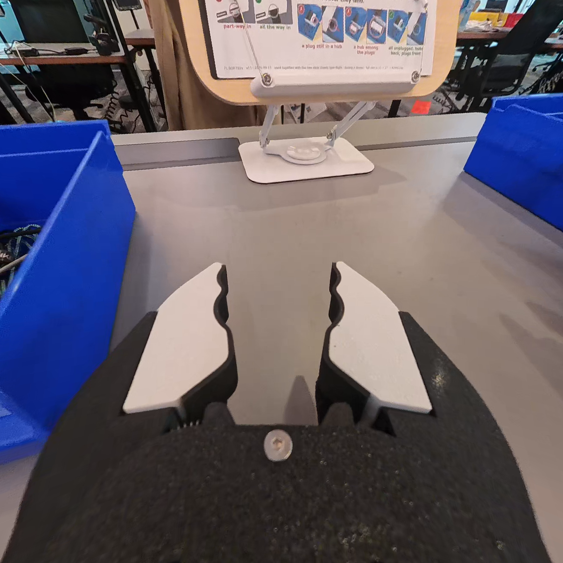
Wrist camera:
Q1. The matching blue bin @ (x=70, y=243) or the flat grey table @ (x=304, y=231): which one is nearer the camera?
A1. the matching blue bin

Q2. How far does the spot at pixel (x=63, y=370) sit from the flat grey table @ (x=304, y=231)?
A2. 254 mm

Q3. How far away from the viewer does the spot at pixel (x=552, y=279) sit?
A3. 254 mm

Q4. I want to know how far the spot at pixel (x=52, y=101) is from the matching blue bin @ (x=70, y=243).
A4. 2768 mm

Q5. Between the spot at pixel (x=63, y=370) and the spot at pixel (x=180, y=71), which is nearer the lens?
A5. the spot at pixel (x=63, y=370)

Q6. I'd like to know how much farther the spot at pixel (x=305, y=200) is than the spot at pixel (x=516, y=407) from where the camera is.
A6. 177 mm

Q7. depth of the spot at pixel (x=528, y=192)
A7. 334 mm

